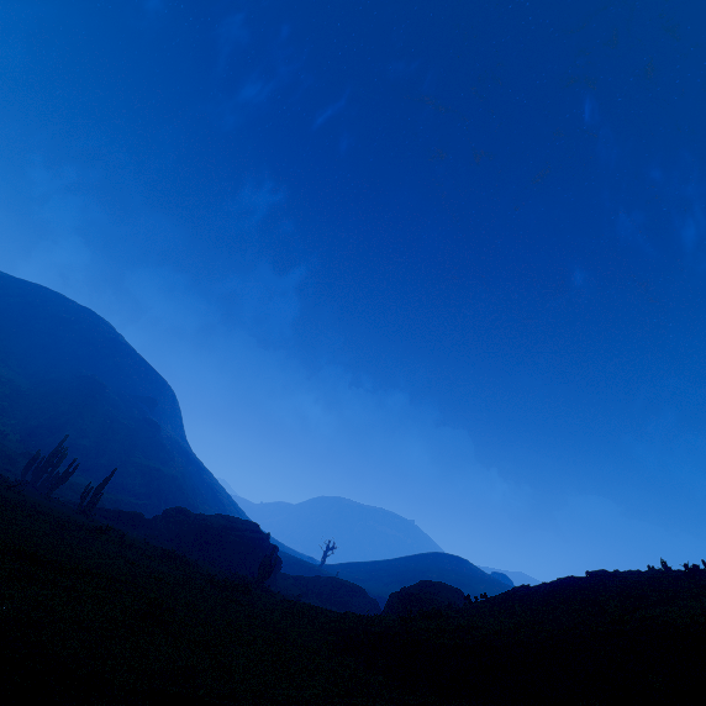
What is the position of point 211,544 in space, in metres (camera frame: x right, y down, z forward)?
(-13.93, 18.95, 40.25)

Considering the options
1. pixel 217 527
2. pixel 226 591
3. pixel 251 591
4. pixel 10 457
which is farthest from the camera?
pixel 10 457

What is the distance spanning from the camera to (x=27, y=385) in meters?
77.7

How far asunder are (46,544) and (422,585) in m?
25.5

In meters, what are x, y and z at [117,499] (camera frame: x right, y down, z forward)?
(-36.48, 22.65, 63.35)

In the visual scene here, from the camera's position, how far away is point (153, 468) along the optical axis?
76.2m

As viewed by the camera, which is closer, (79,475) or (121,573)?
(121,573)

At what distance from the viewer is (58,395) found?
259ft

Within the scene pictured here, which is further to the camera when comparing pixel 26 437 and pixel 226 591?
pixel 26 437

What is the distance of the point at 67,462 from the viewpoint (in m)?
66.1

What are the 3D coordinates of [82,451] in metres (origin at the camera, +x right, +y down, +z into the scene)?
(-46.50, 16.76, 69.91)

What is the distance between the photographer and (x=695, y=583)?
37.3ft

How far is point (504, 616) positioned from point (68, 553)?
12.6 m

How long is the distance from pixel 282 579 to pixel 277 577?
0.77m

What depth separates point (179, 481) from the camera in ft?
262

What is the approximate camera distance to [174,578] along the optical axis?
14.3 metres

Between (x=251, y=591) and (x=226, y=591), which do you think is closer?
(x=226, y=591)

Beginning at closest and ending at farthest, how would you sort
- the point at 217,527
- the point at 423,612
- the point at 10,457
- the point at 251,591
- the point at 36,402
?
the point at 423,612 → the point at 251,591 → the point at 217,527 → the point at 10,457 → the point at 36,402

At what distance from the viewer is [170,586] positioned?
1183 cm

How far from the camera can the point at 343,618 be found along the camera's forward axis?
13581 millimetres

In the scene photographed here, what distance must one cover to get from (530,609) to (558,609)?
95 centimetres

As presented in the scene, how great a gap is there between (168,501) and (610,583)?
75.2 meters

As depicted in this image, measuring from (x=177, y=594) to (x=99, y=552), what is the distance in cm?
428
